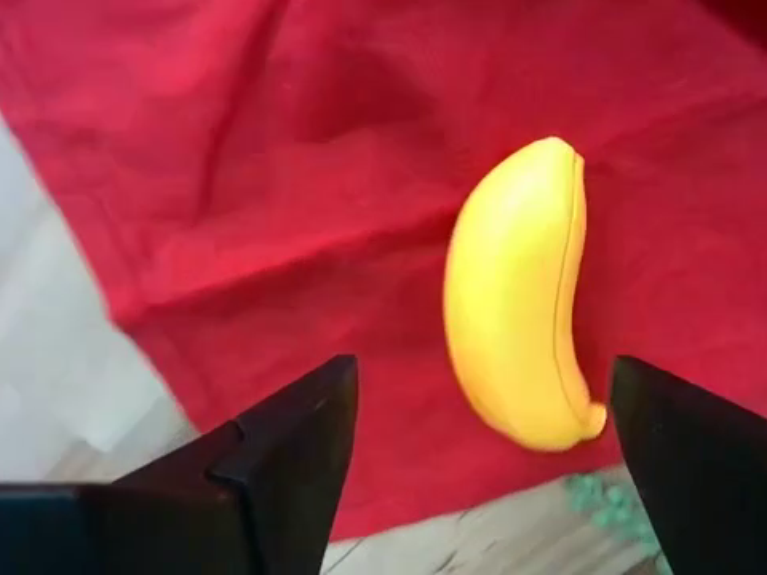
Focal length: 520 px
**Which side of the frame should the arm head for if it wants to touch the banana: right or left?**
right

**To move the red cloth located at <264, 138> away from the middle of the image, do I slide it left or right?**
left

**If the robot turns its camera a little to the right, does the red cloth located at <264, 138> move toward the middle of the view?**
no

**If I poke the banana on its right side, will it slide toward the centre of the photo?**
yes

